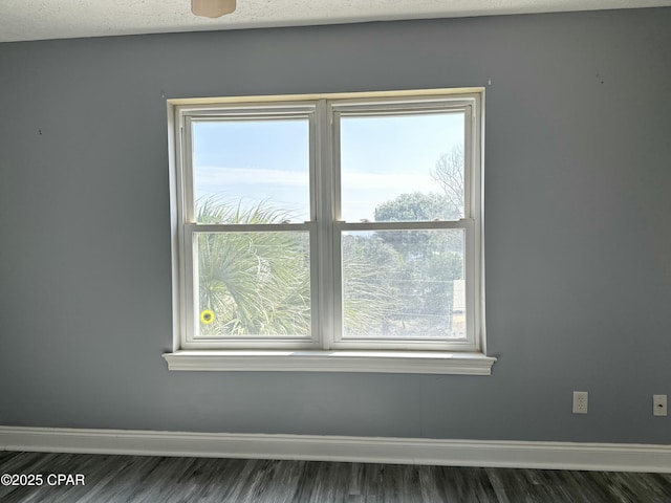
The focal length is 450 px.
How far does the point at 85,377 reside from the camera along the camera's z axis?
9.07 feet

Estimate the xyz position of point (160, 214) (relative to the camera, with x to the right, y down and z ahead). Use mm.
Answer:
(-1049, -224, 2699)

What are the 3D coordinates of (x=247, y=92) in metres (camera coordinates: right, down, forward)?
(-0.51, -0.93, 2.62)

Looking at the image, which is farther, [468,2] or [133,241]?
[133,241]

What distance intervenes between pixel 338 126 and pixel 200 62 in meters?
0.89

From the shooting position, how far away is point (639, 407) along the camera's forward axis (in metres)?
2.47

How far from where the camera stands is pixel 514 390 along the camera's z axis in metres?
2.52

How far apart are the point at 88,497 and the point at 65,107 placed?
2.20 meters

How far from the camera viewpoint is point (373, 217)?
8.84ft

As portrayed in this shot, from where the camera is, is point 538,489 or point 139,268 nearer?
point 538,489

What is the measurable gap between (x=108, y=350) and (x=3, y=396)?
0.75 meters

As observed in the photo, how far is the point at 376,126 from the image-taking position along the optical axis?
2689mm

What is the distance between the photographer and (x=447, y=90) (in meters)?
2.55

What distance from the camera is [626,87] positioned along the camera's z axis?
242cm

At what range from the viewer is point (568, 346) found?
8.19ft

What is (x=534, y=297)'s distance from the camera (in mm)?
2508

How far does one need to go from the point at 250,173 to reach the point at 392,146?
2.90ft

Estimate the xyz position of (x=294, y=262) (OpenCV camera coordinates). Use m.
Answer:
(-0.25, 0.07, 2.74)

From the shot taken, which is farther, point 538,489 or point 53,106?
point 53,106

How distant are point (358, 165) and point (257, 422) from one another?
1.65 m

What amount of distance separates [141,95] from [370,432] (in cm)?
240
